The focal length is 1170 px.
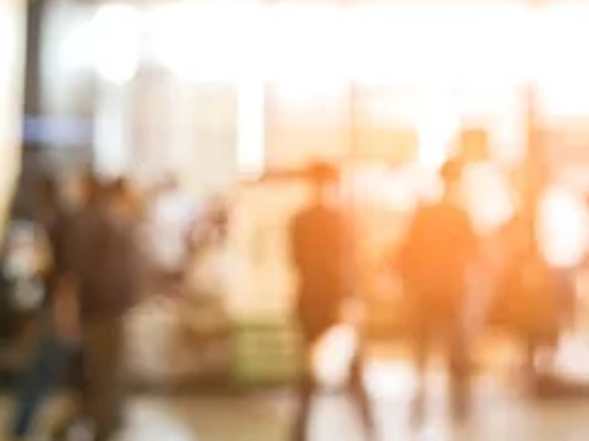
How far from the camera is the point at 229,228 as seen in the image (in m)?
9.34

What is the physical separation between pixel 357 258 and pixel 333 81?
4.68ft

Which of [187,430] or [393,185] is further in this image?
[393,185]

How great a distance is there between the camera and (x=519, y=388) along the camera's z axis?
882 cm

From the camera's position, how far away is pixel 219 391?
9.03 metres

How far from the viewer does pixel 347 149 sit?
927 centimetres

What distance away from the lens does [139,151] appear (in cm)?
933

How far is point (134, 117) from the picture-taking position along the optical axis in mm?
9356

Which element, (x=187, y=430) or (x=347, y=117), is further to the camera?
(x=347, y=117)

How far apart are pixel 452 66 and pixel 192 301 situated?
107 inches

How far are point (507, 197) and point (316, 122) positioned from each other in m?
1.62

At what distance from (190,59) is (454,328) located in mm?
3173

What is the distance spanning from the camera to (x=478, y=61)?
9.22m

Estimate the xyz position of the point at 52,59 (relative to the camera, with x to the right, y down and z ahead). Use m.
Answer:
(-1.86, -1.26, 9.35)

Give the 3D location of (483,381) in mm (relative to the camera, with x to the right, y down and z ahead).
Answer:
(1457, 1243, 9069)

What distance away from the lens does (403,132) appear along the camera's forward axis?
940 centimetres

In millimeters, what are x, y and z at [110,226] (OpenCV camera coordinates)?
(-965, 24, 6469)

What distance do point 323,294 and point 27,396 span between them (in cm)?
213

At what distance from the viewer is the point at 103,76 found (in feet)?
30.7

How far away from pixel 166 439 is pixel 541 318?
2.98m
